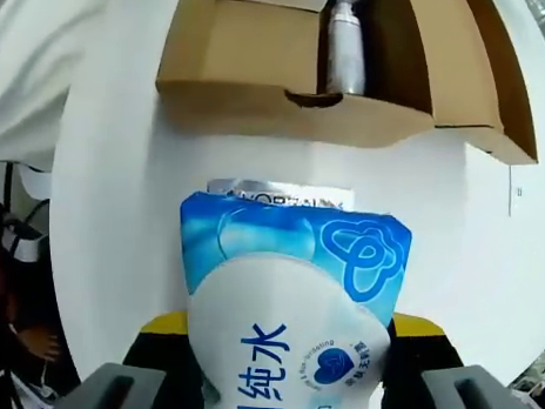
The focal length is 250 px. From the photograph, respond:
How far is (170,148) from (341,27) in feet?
0.59

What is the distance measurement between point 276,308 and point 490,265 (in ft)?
1.15

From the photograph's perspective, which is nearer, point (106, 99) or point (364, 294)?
point (364, 294)

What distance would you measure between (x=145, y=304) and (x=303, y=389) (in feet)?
0.58

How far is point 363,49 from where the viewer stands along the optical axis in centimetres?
17.2

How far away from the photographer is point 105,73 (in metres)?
0.18

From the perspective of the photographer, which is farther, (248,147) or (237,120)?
(248,147)

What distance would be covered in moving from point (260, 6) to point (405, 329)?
0.907 ft

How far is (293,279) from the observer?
0.07 metres

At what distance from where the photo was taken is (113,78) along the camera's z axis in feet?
0.59

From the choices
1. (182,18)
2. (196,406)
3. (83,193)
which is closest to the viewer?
(196,406)

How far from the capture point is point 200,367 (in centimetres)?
7.4

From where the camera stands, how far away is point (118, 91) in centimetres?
18.1

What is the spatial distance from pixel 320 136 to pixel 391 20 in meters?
0.12

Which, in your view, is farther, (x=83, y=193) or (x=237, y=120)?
(x=83, y=193)

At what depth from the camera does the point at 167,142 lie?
18.8 cm

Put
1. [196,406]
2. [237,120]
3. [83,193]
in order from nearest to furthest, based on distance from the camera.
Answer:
[196,406] < [237,120] < [83,193]

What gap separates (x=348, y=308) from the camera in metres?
0.07

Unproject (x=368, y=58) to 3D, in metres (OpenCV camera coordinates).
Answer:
(0.083, -0.130, 0.180)

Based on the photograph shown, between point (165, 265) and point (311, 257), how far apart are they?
158 millimetres

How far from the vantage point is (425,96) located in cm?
12.1

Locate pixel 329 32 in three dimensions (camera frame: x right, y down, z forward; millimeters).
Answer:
(50, -158, 183)

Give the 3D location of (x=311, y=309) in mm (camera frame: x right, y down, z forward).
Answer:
(11, 31, 67)
